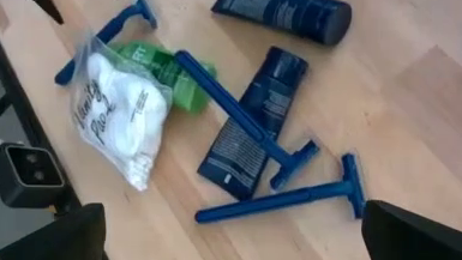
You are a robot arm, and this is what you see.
**Camera's-eye view: which sideways move, left or right, would carry the gripper clear of the white packet @ (x=120, y=98)?
[A] left
[B] right**
B

**Relative to the white packet @ (x=120, y=98), does the gripper go toward or away from it when sliding slightly right in the camera's view?
[A] toward
[B] away from**
B

